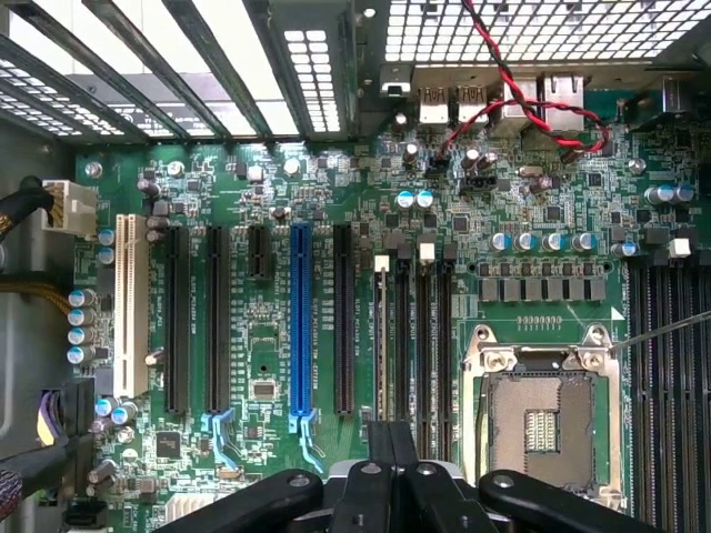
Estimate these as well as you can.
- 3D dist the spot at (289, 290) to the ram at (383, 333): 5.1 cm
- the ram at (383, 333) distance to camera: 21.0 cm
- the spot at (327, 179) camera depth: 21.8 cm
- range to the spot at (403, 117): 20.6 cm
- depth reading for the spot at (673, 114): 19.4 cm
